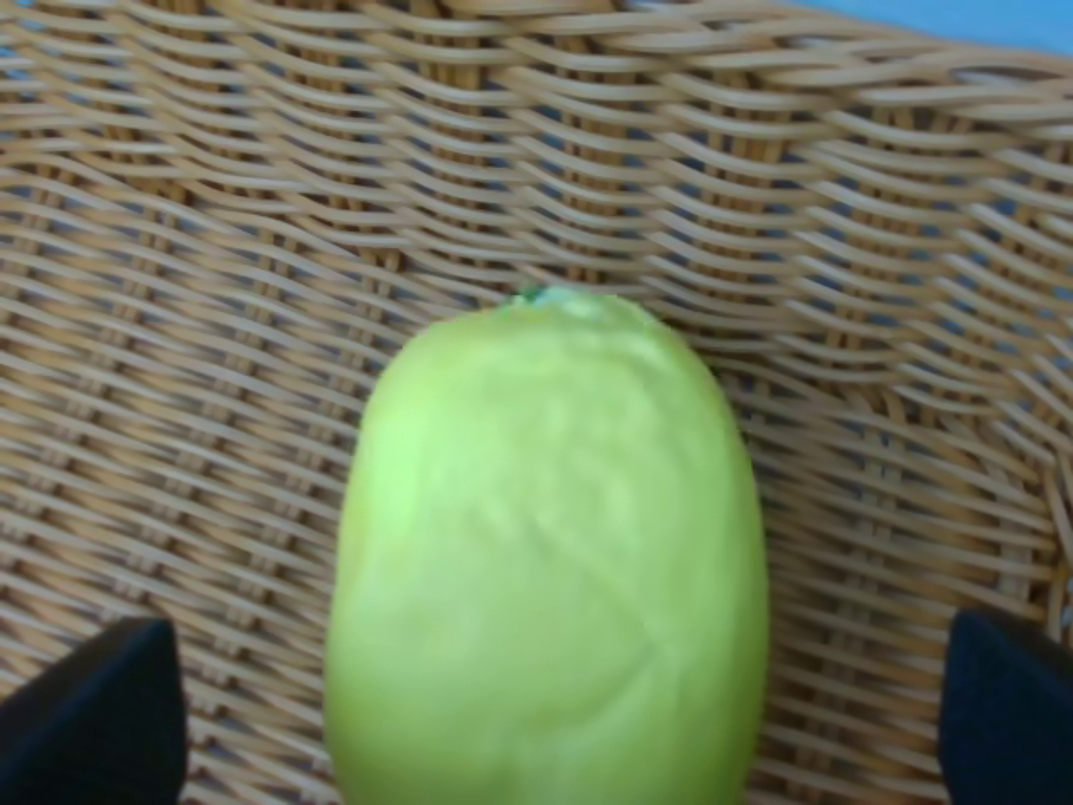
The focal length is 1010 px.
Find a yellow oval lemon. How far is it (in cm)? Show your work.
Location: (550, 572)
Edge pixels: (339, 545), (763, 545)
Span in pixels = 763 - 339 = 424 px
Real span ~ 5.6 cm
Depth = focal length * real span / span in pixels = 1010 * 5.6 / 424 = 13.3 cm
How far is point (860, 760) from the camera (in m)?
0.167
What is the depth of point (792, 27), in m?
0.139
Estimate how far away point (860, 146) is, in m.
0.148
